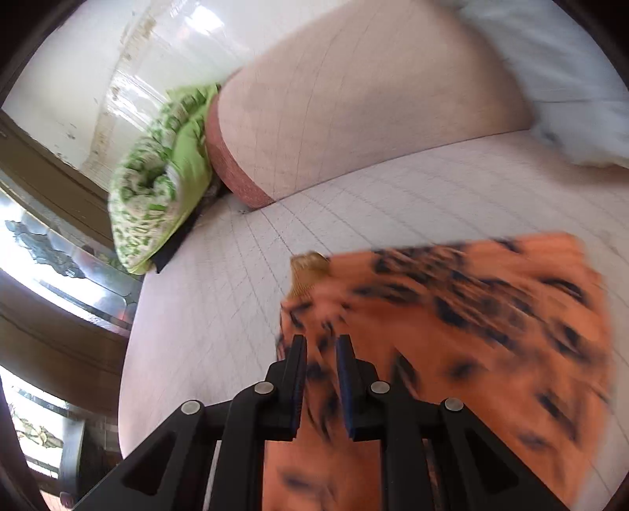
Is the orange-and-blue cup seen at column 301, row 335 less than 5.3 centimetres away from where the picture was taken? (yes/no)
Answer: No orange-and-blue cup in view, so I can't say.
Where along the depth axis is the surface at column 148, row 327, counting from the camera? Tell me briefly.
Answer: Maybe 53.4 centimetres.
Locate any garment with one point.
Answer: column 491, row 315
